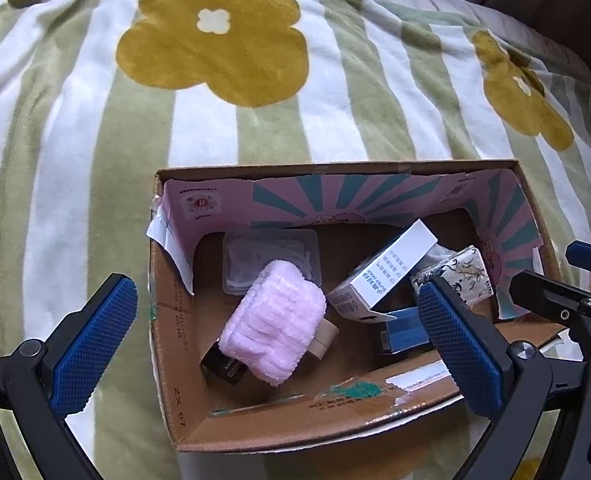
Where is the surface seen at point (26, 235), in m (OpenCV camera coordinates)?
(-0.240, 0.007, 0.232)

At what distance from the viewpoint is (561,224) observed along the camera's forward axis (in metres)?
0.384

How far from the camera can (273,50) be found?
1.198ft

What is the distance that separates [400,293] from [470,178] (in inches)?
4.86

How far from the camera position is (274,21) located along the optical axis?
1.229 feet

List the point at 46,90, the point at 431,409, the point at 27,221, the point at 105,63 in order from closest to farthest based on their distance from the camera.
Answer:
the point at 431,409, the point at 27,221, the point at 46,90, the point at 105,63

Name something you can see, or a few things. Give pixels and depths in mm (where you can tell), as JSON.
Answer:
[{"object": "blanket", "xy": [61, 123], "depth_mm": 252}, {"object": "clear plastic case", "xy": [270, 256]}, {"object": "small blue box", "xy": [406, 329], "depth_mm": 263}, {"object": "pink fluffy roll", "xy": [276, 329], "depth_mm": 219}, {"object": "open cardboard box", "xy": [192, 400], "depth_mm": 195}, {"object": "dark little jar", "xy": [227, 367], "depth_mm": 230}]

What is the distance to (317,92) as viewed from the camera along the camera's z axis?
364mm

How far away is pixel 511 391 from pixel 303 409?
0.581 ft

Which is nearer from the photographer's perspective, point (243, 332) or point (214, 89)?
point (243, 332)

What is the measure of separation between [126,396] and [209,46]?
0.385 m

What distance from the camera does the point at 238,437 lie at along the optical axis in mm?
165

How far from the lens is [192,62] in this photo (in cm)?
33.4

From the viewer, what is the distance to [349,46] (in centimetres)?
39.7

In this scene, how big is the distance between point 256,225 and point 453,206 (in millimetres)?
209

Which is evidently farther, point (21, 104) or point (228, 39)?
point (228, 39)

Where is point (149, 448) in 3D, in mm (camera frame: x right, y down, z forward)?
(-112, 175, 215)

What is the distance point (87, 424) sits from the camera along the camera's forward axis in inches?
8.43
